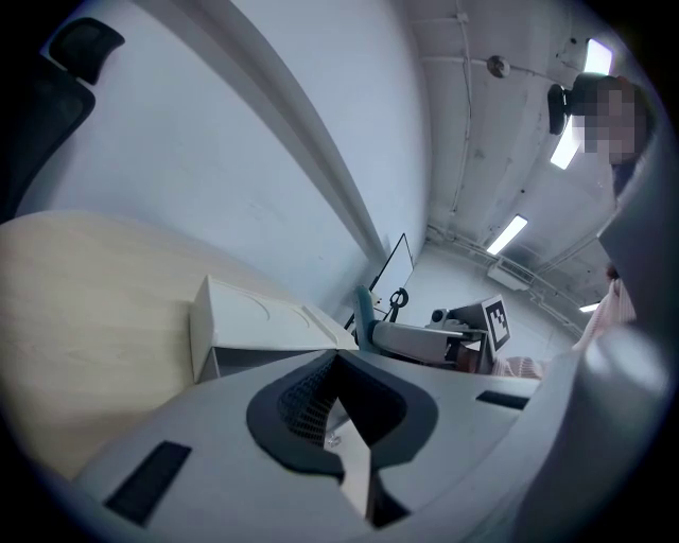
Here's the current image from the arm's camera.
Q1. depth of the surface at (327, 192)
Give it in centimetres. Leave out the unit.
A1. 97.7

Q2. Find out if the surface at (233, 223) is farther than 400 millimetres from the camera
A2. Yes

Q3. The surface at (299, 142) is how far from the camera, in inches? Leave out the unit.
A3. 26.7

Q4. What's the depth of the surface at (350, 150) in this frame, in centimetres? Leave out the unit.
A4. 75.4

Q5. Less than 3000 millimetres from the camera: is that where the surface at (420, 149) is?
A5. Yes

